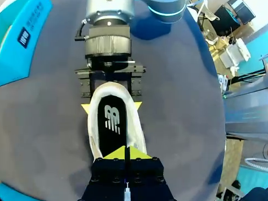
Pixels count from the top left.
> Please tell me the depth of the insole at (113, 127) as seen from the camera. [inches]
About 8.9 inches.
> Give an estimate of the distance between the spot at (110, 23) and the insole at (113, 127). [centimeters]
They're about 19.5 centimeters apart.
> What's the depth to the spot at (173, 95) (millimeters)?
It's 302 millimeters away.
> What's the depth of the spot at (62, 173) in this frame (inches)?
Approximately 8.5 inches.
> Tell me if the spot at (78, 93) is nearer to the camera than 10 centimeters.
no
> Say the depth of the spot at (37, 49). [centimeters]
Roughly 25.1 centimeters.
